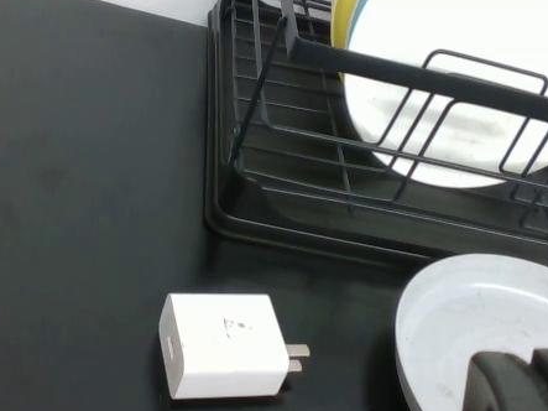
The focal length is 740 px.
The photo places the white charger at 223,346 at a depth of 0.364 metres.
Measured from the camera, the pale grey-white plate at 516,337 is 0.462 metres away.
The estimate for the length of the white charger at 223,346 is 0.075 metres.
The physical width of the white charger at 223,346 comes out to 0.052 metres.
